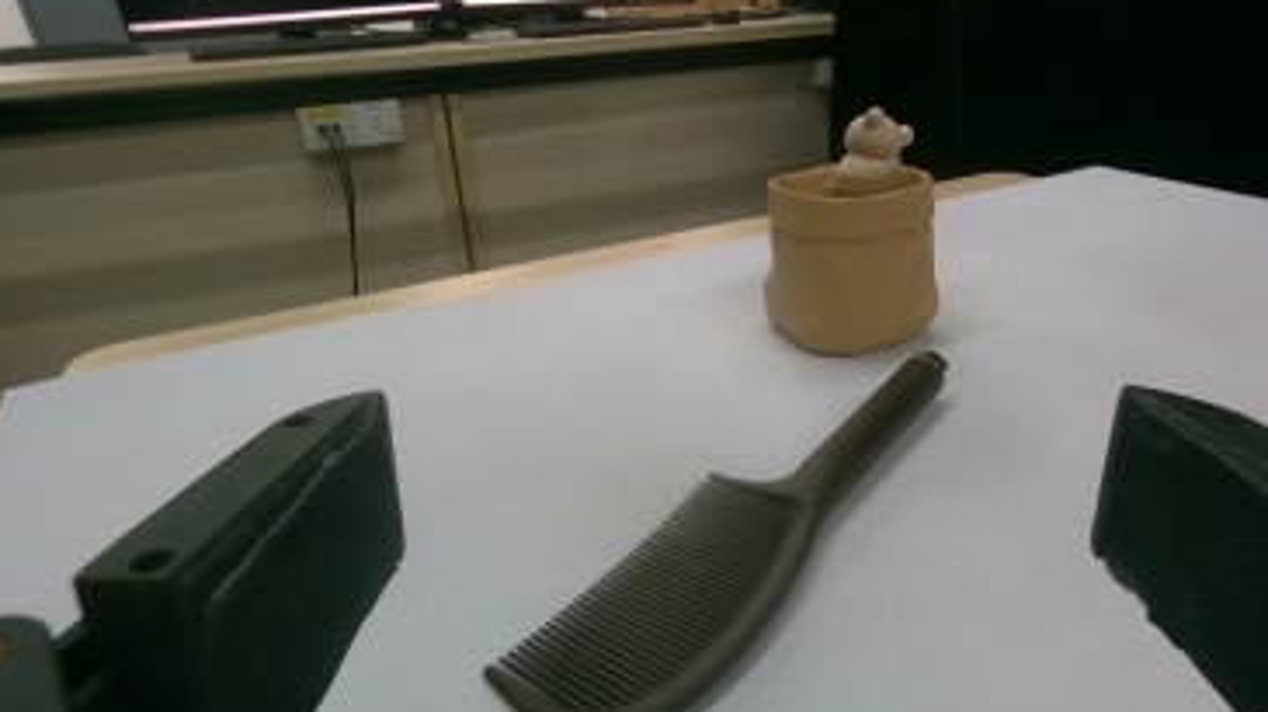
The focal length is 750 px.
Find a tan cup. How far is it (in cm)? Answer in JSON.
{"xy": [852, 276], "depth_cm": 33.8}
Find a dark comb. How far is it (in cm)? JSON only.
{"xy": [623, 661], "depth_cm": 19.7}
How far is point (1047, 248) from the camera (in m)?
0.490
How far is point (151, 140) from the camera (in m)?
1.220
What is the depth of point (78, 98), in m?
1.151
